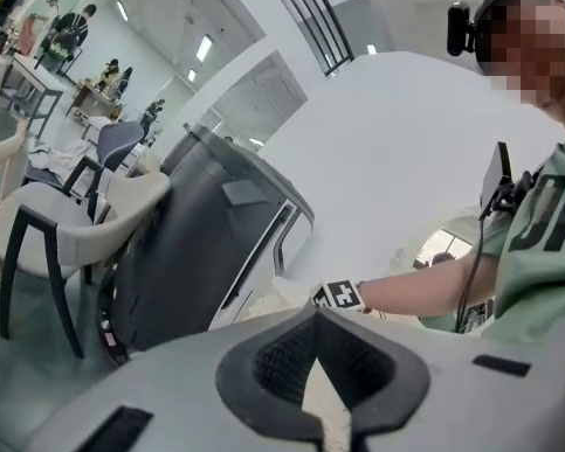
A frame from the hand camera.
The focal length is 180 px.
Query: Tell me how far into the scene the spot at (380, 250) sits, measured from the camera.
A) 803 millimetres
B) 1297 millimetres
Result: A)
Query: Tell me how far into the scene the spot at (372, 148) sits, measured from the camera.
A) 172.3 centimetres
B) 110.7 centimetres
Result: B)
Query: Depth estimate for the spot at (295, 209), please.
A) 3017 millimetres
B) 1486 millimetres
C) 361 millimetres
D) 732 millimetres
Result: D)
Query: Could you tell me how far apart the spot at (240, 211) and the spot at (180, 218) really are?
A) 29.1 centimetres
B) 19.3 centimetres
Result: B)
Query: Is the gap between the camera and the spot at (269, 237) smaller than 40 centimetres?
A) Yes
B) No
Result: B)
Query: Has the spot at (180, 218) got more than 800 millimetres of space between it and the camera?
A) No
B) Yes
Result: A)
